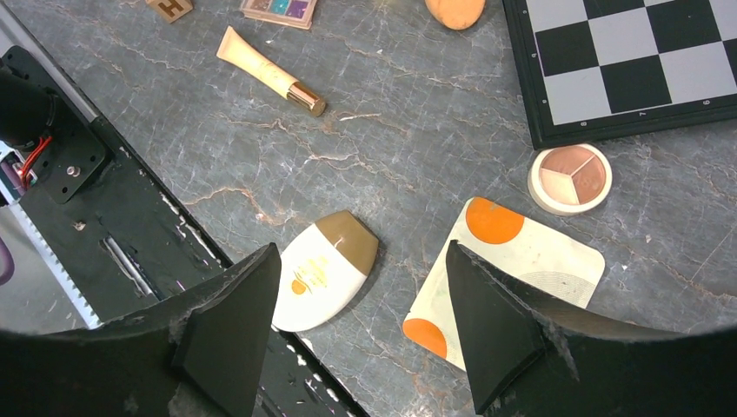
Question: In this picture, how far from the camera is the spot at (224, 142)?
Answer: ~0.332 meters

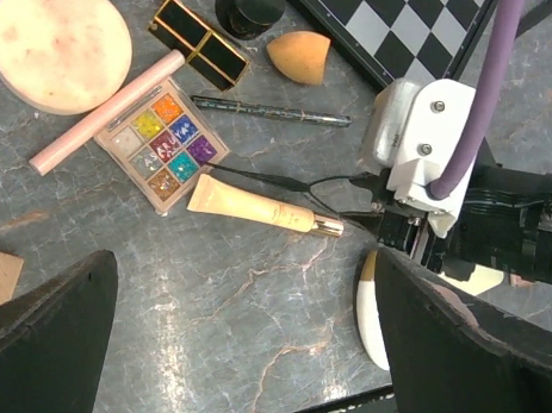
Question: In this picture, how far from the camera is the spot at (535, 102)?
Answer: ~0.584 meters

